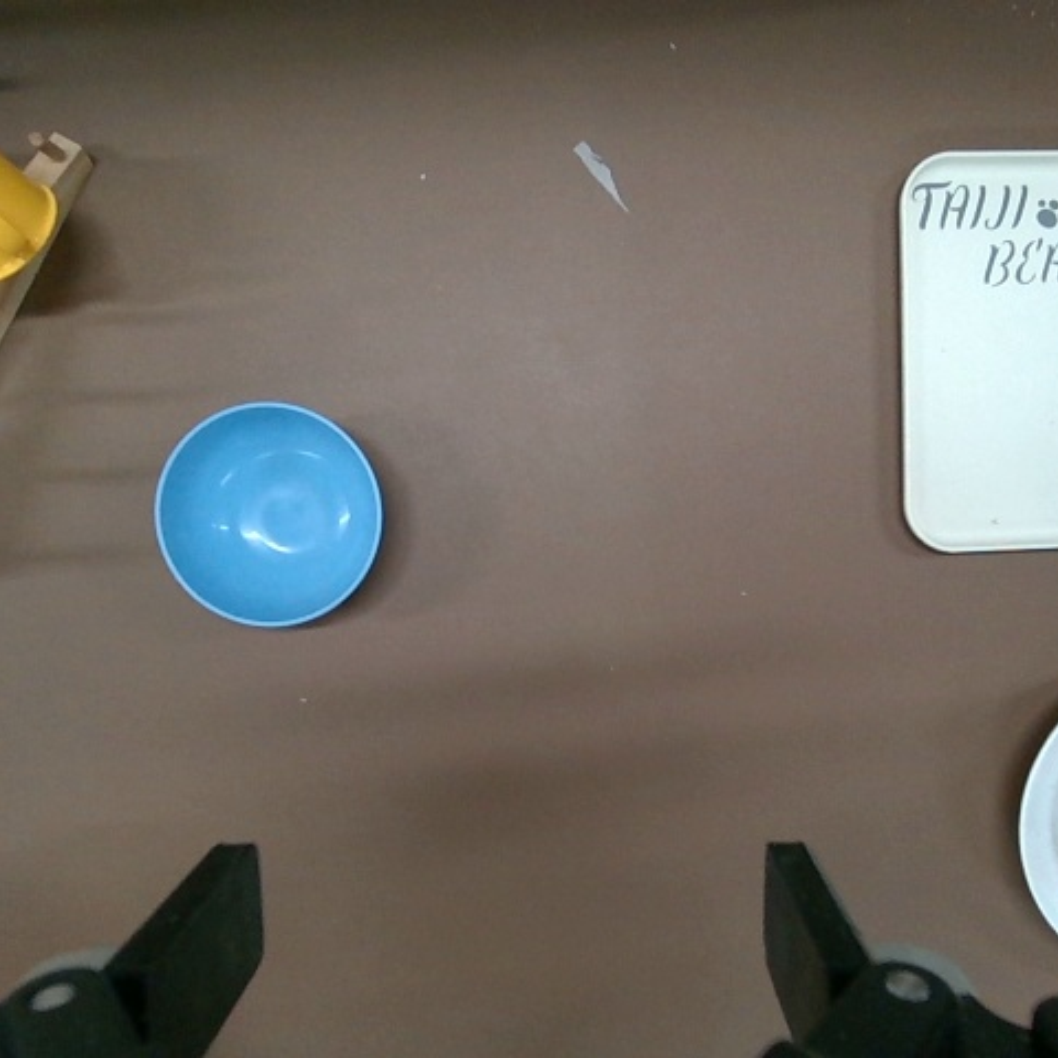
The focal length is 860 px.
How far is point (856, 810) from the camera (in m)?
0.582
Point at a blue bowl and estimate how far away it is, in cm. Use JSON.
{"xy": [265, 494], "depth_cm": 54.4}
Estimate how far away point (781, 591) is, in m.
0.573
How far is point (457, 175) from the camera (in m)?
0.551
